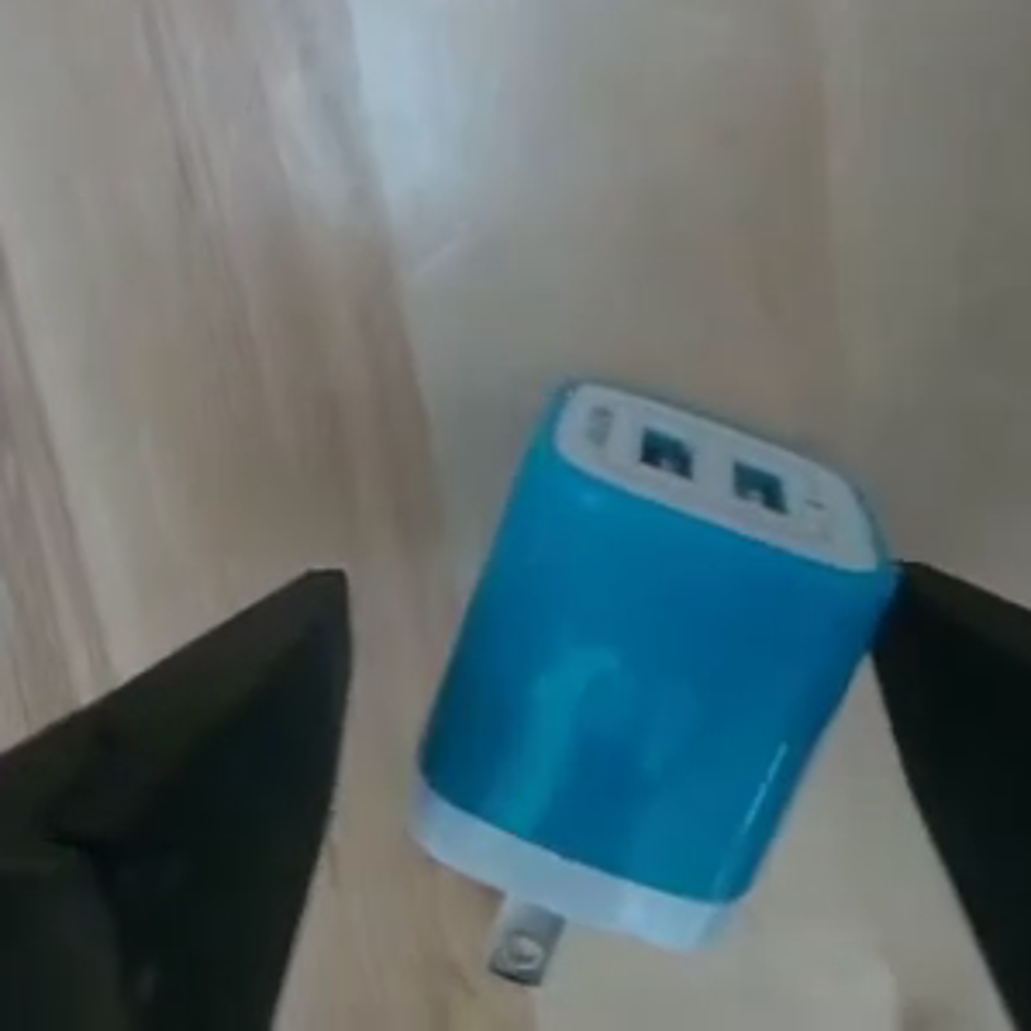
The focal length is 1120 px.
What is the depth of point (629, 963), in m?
0.14
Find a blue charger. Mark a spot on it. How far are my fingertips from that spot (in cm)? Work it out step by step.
Where the fingertips would meet: at (628, 616), depth ≈ 11.0 cm
Blue charger: at (681, 594), depth ≈ 8.9 cm
Ahead = object depth − fingertip depth = 8.9 − 11.0 = -2.1 cm
Right of the fingertips ≈ 0.2 cm
Down from the fingertips ≈ -0.5 cm
Distance = √(ahead² + right² + down²) = √((-2.1)² + 0.2² + (-0.5)²) = 2.2 cm
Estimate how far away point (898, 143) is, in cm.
10.7
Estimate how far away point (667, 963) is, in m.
0.14
